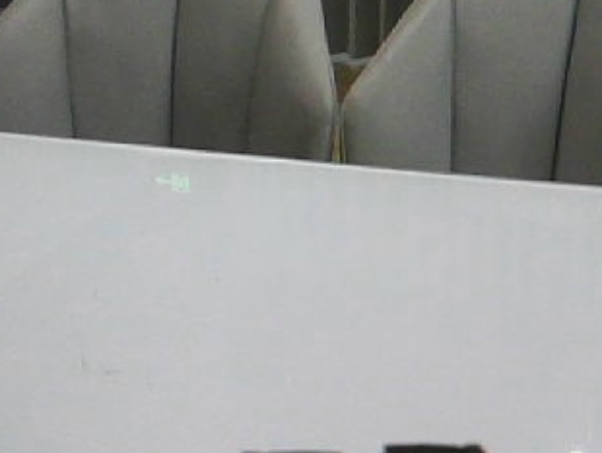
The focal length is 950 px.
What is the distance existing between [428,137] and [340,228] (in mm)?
392

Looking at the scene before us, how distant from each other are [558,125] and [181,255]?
23.21 inches

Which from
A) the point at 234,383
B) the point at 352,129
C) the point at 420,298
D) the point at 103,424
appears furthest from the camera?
the point at 352,129

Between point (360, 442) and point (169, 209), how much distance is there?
368 mm

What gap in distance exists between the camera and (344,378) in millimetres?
585

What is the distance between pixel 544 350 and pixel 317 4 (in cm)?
69.0

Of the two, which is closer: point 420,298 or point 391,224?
point 420,298

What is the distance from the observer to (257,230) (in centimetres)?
79.3

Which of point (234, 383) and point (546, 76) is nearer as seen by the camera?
point (234, 383)

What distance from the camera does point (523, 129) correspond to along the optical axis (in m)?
1.156

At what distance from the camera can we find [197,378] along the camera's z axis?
1.930 ft

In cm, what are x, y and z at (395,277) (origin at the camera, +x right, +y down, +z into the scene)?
(7.0, 3.8, 71.0)

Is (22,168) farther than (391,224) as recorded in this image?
Yes

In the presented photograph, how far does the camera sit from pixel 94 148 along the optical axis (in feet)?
3.213

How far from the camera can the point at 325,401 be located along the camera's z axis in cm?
56.1

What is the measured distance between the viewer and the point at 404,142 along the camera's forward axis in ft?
3.726

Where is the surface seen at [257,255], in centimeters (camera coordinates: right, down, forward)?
(-3.4, 2.3, 74.6)

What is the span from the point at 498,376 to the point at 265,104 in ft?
2.184

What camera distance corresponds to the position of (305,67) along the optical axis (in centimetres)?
113.6

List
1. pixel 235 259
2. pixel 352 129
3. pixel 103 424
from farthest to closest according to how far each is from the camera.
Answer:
pixel 352 129, pixel 235 259, pixel 103 424

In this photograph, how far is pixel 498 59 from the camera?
1145mm

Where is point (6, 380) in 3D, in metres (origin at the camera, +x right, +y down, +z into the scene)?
(-0.179, 0.094, 0.590)

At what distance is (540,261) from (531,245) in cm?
2.8
